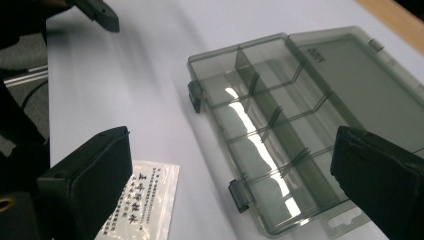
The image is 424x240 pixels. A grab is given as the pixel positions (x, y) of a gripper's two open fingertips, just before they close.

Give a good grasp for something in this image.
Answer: [[364, 55], [390, 46]]

